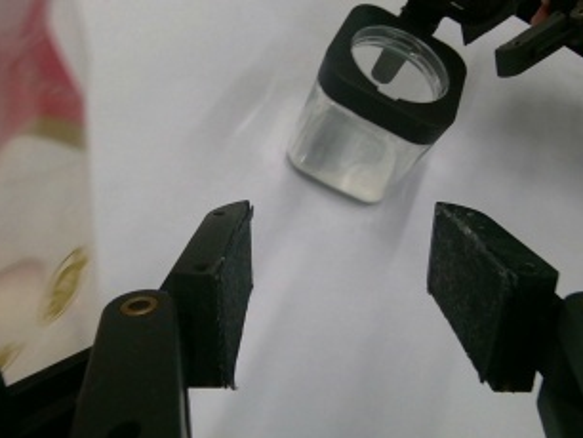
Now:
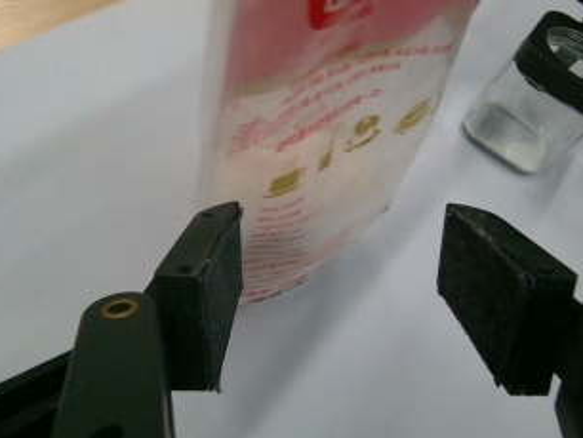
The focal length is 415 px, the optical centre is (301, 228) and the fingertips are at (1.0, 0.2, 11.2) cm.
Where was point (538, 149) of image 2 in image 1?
[382, 170]
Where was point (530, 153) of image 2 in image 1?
[372, 177]
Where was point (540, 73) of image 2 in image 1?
[351, 99]
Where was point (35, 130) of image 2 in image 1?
out of view
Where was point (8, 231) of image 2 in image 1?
out of view
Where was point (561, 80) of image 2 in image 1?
[376, 107]
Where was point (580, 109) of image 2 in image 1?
[405, 137]
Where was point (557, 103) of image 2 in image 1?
[381, 130]
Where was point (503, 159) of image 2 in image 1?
[340, 191]
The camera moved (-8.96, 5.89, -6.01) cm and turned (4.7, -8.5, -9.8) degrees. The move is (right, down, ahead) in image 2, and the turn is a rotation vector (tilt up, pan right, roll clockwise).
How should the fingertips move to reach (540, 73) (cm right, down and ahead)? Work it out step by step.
Same point in image 1: (351, 99)
Lens distortion: small
With the camera's turn undone = (351, 99) rotated by (-4.7, 8.5, 9.8) degrees = (432, 148)
Disparity in x = 432 - 540 = -108 px
Pixels from centre = 432 - 301 = 131 px
Depth = (focal length * move right - pixels from centre * move ahead) / disparity = (415 * (-8.96) - 131 * (-6.01)) / (-108) = (-3718.4 - (-787.31)) / (-108) = -2931.09 / (-108) = 27.1 cm
Right of the camera ≈ 15.8 cm
Down from the camera ≈ -10.3 cm
From the fingertips = (right, down, depth) - fingertips = (15.8, -10.3, 27.1) - (1.0, 0.2, 11.2) = (14.8, -10.5, 15.9) cm
Is that point where the fingertips would close? no
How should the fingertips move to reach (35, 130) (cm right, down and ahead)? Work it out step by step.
Same point in image 1: out of view, so can't triangulate
Estimated depth ≈ 23.9 cm
Right of the camera ≈ -15.5 cm
Down from the camera ≈ -5.7 cm
From the fingertips = (right, down, depth) - fingertips = (-15.5, -5.7, 23.9) - (1.0, 0.2, 11.2) = (-16.5, -5.9, 12.7) cm
Is that point where the fingertips would close? no
